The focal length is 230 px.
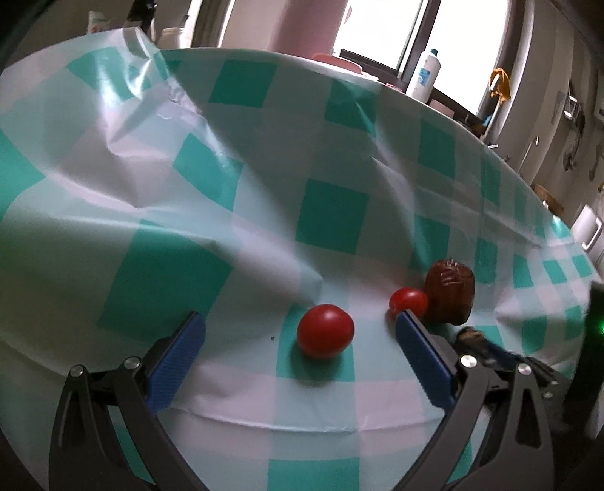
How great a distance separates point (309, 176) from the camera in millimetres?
195

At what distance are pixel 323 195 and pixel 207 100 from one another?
146mm

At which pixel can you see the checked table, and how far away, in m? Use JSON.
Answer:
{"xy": [332, 211], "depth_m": 0.200}

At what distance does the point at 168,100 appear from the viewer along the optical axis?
0.145 m

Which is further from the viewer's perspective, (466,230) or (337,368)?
(466,230)

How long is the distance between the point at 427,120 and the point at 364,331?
0.775 feet

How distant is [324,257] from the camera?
0.652 ft

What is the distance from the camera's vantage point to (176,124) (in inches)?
5.56

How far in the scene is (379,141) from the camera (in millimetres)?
200

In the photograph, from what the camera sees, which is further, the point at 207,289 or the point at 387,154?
the point at 387,154

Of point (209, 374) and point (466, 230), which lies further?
point (466, 230)

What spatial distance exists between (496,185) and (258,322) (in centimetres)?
35.3

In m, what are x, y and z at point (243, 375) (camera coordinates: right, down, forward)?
(-0.035, 0.077, 0.123)

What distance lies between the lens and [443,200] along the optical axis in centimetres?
22.2

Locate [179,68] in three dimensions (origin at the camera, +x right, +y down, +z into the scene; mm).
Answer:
(-130, -192, 166)

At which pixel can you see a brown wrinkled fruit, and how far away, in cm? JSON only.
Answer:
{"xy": [449, 291], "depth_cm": 17.2}

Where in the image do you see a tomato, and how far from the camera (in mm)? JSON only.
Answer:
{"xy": [325, 331], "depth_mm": 135}

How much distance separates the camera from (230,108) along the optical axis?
180 millimetres

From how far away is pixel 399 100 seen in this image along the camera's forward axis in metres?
0.201

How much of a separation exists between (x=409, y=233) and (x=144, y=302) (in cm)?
22.1
